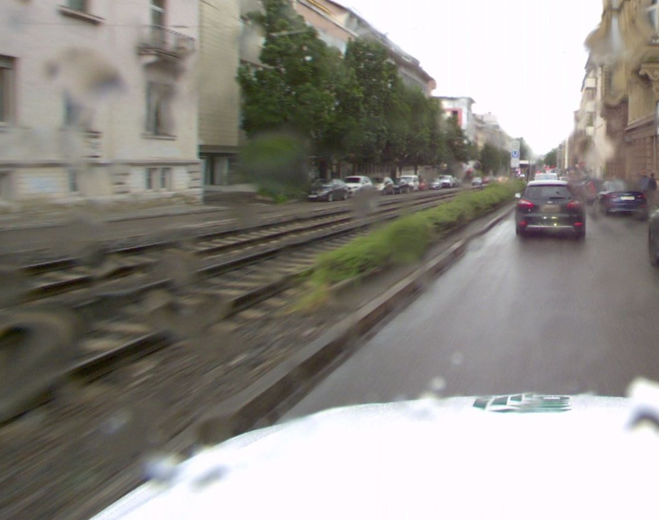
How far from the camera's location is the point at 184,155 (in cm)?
3061

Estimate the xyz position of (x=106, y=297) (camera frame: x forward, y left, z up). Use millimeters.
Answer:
(8295, 2452, -374)

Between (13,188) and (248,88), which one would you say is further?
(248,88)

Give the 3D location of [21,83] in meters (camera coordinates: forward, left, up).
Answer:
(22.48, 9.46, 5.84)

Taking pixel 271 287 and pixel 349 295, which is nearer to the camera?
pixel 349 295

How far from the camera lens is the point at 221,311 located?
289 inches

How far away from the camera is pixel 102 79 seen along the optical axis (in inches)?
1006

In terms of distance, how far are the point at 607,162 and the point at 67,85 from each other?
148 ft

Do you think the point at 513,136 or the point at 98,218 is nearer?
the point at 98,218

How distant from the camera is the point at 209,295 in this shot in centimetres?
863

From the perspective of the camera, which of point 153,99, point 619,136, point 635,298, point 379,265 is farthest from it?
point 619,136

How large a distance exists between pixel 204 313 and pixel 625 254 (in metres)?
7.29

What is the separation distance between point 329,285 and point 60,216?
1715 centimetres

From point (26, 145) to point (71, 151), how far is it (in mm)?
1853

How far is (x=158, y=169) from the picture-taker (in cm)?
2899

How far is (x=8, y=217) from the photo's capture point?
21.1 m

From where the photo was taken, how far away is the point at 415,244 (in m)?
9.69

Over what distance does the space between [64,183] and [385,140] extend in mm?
33056

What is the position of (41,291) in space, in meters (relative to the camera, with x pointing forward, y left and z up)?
(9.03, 3.38, -0.30)

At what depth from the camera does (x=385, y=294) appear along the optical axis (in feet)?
22.6

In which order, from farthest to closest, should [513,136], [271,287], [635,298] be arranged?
[513,136]
[271,287]
[635,298]

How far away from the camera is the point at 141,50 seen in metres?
26.9

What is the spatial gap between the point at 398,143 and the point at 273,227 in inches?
1716
